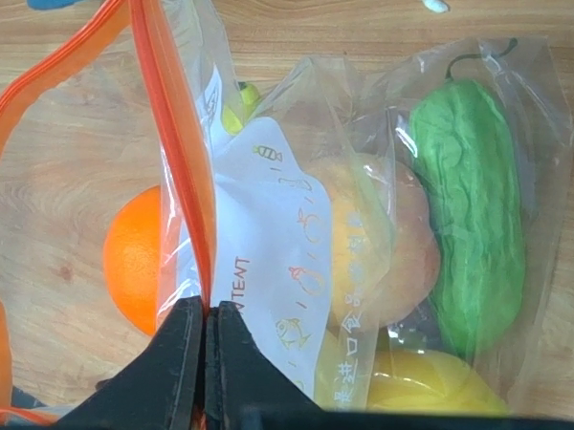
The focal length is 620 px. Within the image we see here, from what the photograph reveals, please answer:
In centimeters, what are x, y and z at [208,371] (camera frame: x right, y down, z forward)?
(-1.3, 2.6, 10.0)

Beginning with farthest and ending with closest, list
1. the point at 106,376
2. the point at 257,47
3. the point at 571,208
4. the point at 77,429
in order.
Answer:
the point at 106,376, the point at 257,47, the point at 571,208, the point at 77,429

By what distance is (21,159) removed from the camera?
52.1 centimetres

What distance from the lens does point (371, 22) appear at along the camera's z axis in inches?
13.93

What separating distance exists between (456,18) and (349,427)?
0.325 m

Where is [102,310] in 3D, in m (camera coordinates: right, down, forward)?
(-0.142, 0.074, 0.460)

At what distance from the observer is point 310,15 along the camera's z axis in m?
0.374

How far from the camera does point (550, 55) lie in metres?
0.306

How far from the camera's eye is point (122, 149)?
0.453 m

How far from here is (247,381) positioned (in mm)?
92

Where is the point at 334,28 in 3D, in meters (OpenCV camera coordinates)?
(0.026, -0.107, 0.365)

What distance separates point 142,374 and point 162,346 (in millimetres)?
14

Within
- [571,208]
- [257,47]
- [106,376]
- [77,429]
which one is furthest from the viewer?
[106,376]

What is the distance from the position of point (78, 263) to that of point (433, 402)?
0.322 m

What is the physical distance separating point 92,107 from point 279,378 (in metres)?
0.423

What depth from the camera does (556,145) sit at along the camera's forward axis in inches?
11.55

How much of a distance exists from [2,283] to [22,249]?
0.043 meters

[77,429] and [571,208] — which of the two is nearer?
[77,429]

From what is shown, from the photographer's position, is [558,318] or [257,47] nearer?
[558,318]

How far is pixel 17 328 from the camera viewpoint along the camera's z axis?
0.516 m

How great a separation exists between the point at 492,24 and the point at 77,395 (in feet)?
1.270

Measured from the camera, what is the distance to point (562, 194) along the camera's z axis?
0.296 metres

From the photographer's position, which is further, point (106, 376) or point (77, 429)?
point (106, 376)
